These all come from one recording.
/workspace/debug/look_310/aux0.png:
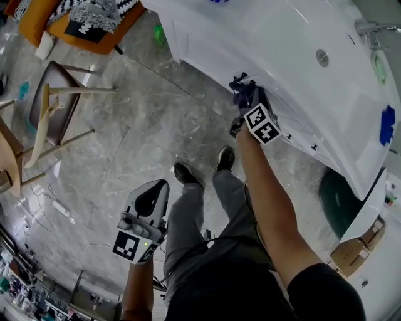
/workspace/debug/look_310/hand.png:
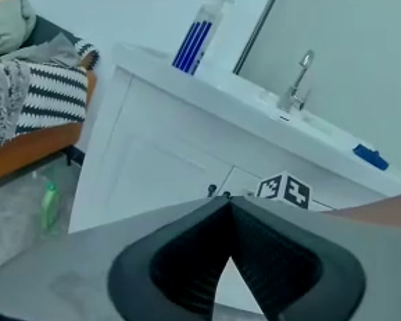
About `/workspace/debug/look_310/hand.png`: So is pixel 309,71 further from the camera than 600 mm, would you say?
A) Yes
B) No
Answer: A
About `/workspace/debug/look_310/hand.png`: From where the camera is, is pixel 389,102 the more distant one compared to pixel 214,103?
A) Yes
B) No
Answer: A
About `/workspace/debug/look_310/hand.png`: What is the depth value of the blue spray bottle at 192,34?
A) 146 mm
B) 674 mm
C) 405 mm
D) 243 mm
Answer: C
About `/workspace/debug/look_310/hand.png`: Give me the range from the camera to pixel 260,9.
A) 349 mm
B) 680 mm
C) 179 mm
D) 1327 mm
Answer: B
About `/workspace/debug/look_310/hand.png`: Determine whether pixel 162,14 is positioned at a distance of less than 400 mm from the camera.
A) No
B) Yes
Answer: A
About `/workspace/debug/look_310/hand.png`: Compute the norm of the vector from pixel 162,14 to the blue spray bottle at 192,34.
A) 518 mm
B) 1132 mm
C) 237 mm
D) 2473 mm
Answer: A
